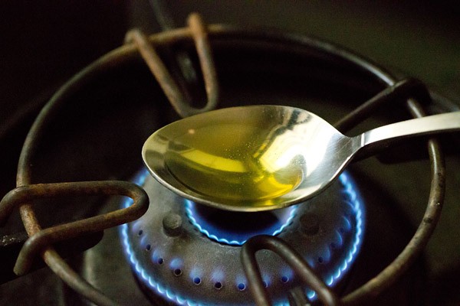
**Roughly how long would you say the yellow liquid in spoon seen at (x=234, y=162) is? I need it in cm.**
4.9

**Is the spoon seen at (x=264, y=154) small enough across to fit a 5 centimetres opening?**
yes

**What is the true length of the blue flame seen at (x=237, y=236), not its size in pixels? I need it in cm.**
3.4

